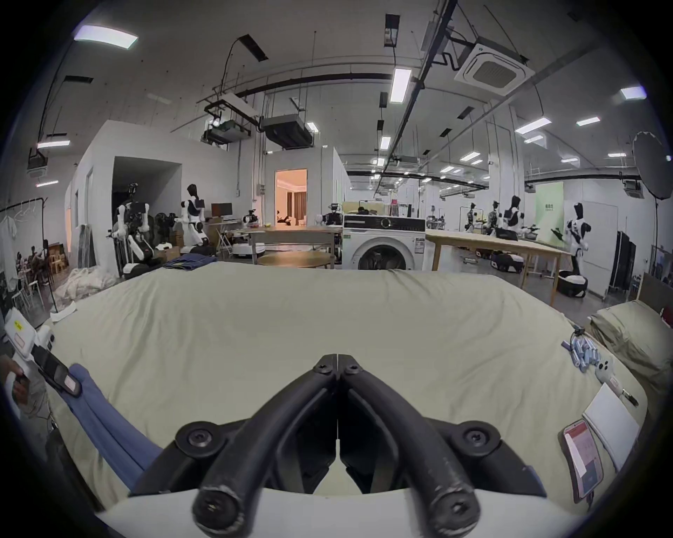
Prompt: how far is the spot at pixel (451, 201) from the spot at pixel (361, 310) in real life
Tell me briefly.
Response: I get 26.3 feet.

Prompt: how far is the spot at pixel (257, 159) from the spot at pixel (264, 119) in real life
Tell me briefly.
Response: I get 4.8 feet.

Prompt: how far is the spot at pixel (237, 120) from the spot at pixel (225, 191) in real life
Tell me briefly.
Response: I get 7.6 feet.

